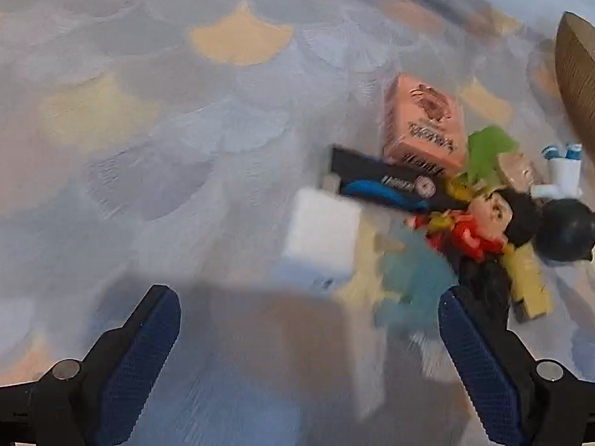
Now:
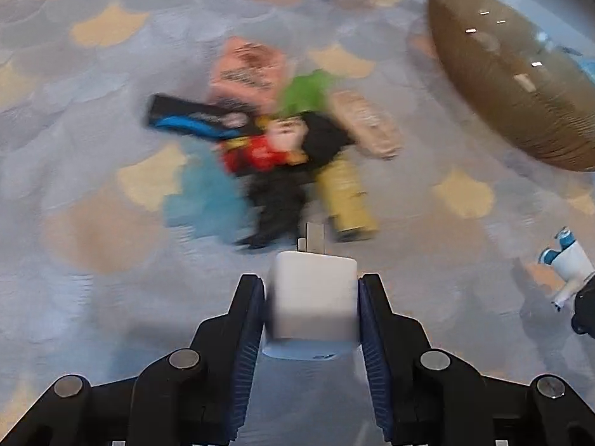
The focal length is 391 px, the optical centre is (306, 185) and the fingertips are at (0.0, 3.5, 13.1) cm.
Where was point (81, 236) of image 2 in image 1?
[281, 355]
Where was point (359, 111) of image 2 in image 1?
[525, 172]
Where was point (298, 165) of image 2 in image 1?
[507, 252]
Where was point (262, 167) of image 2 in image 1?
[477, 257]
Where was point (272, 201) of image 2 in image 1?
[489, 295]
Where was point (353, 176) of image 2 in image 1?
[534, 253]
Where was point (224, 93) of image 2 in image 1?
[410, 151]
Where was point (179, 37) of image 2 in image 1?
[338, 64]
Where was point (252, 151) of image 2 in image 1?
[461, 235]
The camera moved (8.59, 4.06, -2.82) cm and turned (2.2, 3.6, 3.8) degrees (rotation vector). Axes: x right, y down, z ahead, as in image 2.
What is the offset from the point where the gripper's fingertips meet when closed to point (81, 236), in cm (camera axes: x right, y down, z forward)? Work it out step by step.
Match in image 1: (281, 355)
Lens distortion: too large to triangulate
Estimated depth ≈ 15.2 cm
Right of the camera ≈ -10.0 cm
Down from the camera ≈ 2.2 cm
Offset = (right, down, depth) - fingertips = (-10.0, 2.2, 15.2) - (0.0, 3.5, 13.1) = (-10.0, -1.3, 2.1) cm
Between the fingers? no
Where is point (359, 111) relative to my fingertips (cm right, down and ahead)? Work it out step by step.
Match in image 1: (525, 172)
Lens distortion: too large to triangulate
Estimated depth ≈ 25.6 cm
Right of the camera ≈ 3.6 cm
Down from the camera ≈ -5.0 cm
Offset = (right, down, depth) - fingertips = (3.6, -5.0, 25.6) - (0.0, 3.5, 13.1) = (3.6, -8.5, 12.5) cm
Between the fingers? no
